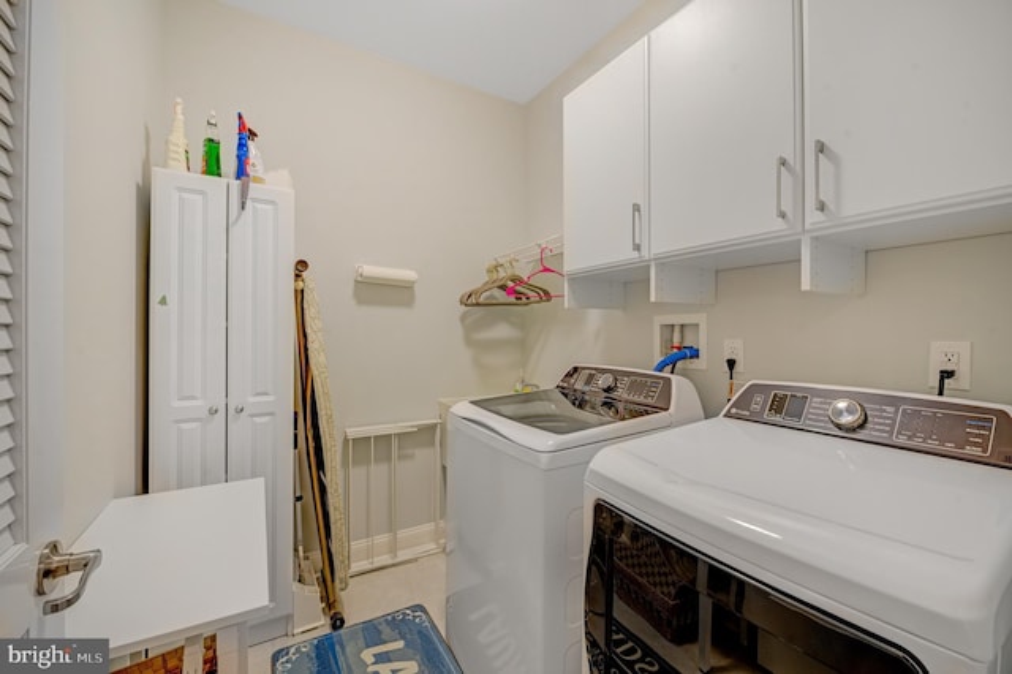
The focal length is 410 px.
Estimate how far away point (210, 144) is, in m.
1.658
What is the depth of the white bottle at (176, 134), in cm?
160.8
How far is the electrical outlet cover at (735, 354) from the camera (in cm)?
156.8
